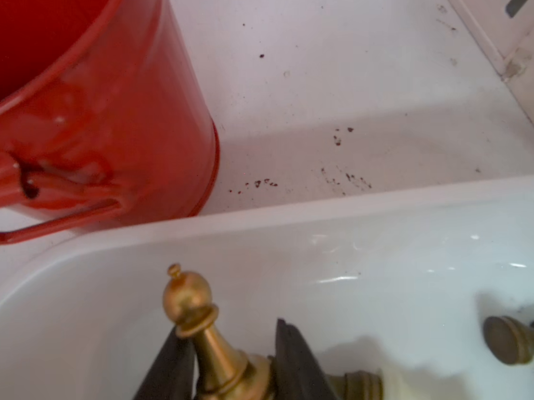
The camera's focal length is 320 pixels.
If each half of the frame held a separate inventory, which half's inventory, right or left, would be missing the red bucket seen at (58, 114)?

Right

If you stood beside the camera facing the same way as the lens, which side is the red bucket seen at (58, 114) on, right or left?

Left

